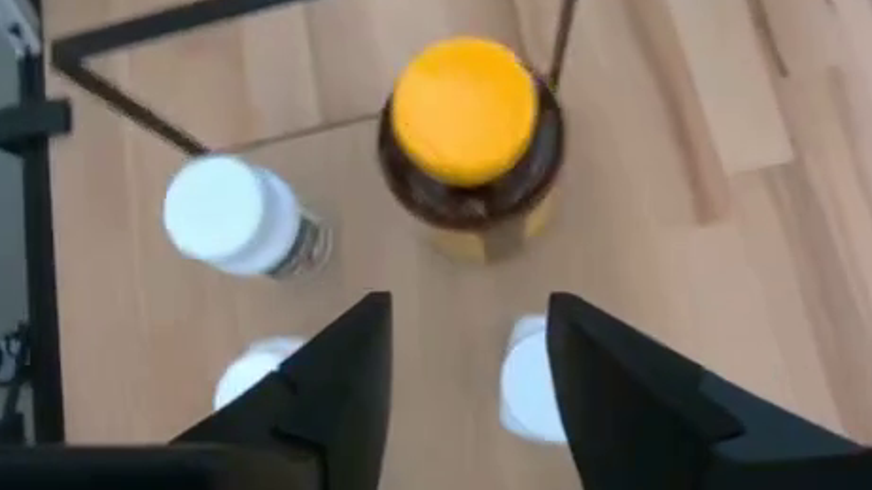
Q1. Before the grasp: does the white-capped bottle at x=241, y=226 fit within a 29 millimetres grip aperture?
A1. no

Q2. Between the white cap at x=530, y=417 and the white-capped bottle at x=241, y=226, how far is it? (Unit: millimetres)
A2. 135 millimetres

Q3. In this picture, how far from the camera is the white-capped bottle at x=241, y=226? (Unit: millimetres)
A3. 251 millimetres

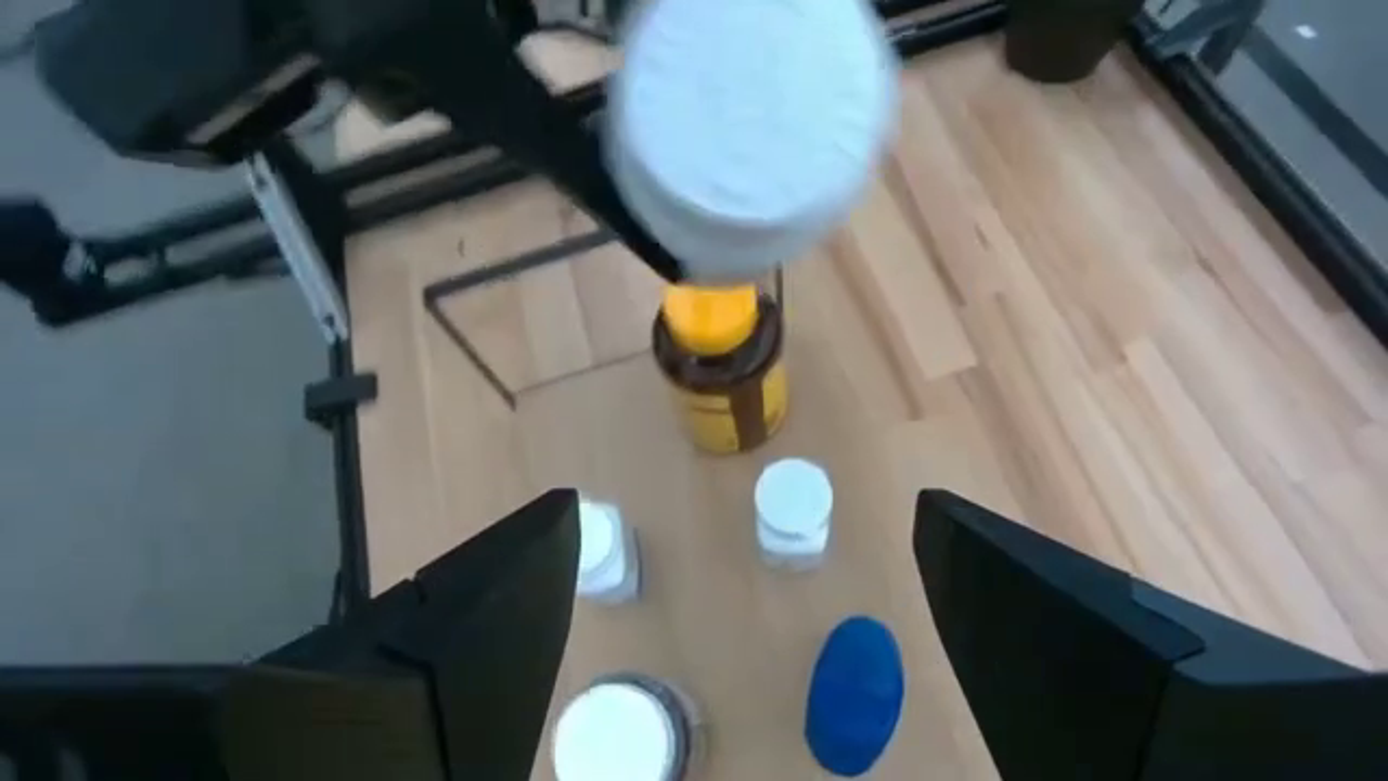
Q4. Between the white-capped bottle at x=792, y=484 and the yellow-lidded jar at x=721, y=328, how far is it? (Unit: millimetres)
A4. 89 millimetres

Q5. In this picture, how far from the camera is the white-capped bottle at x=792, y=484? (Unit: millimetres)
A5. 367 millimetres

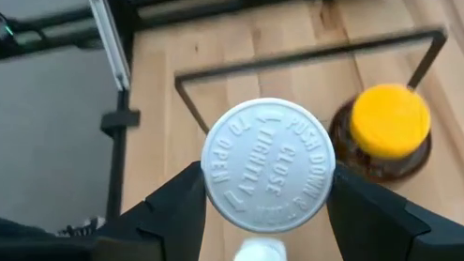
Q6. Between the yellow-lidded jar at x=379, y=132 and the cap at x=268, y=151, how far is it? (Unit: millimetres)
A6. 122 millimetres

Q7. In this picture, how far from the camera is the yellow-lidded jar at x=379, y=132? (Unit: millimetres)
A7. 193 millimetres

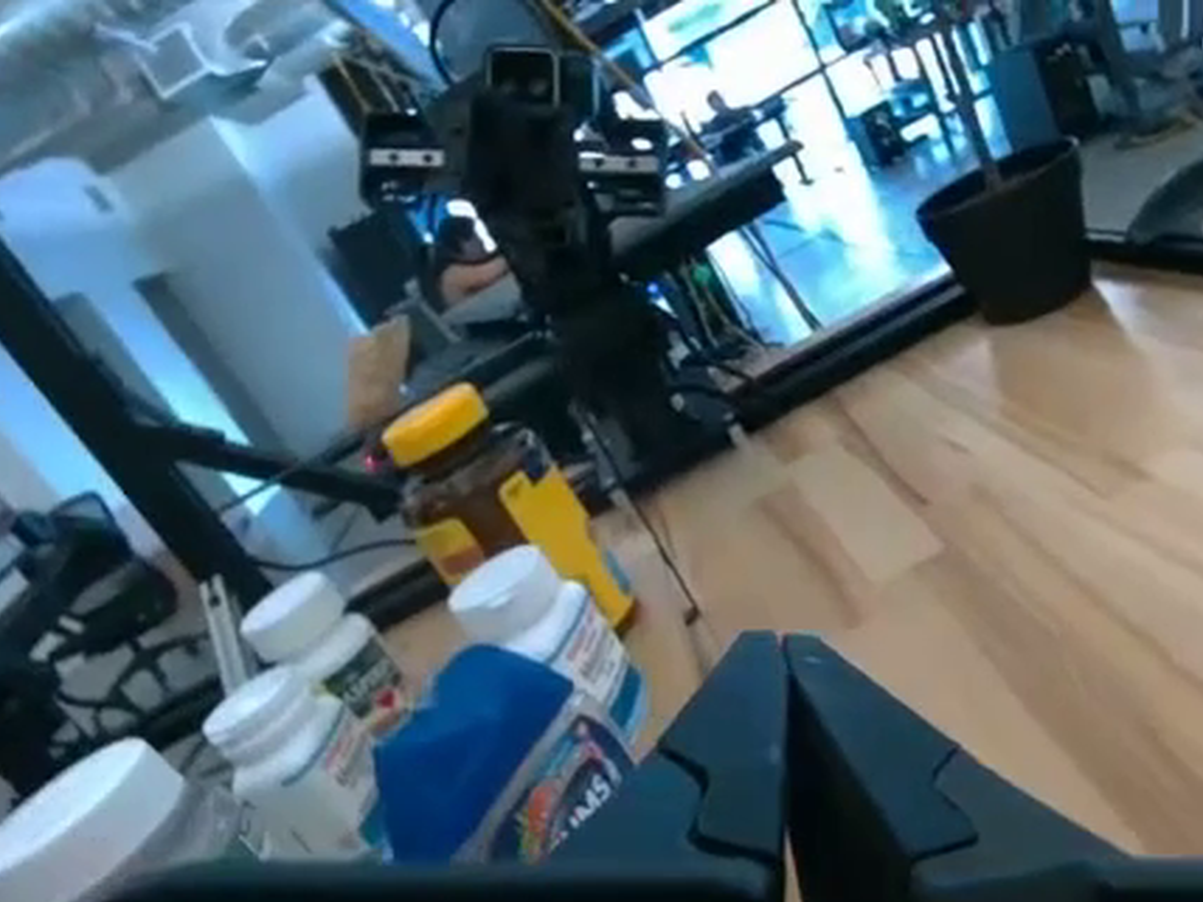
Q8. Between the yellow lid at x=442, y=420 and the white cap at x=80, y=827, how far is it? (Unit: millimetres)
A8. 208 millimetres

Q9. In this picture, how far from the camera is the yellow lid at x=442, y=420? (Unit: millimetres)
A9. 399 millimetres

